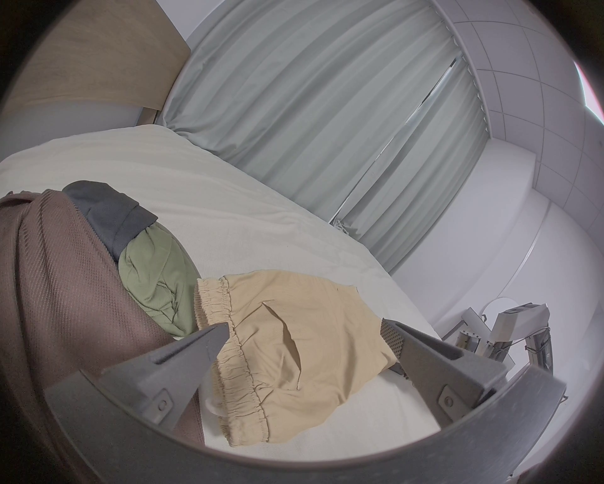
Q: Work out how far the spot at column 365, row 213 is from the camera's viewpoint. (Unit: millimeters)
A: 1408
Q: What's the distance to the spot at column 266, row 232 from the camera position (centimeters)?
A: 46.0
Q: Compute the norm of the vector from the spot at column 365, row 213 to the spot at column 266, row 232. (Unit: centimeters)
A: 118.7
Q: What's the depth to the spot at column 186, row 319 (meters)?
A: 0.136
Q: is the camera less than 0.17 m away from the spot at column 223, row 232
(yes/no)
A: no
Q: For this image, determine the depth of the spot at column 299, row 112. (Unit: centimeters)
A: 84.6
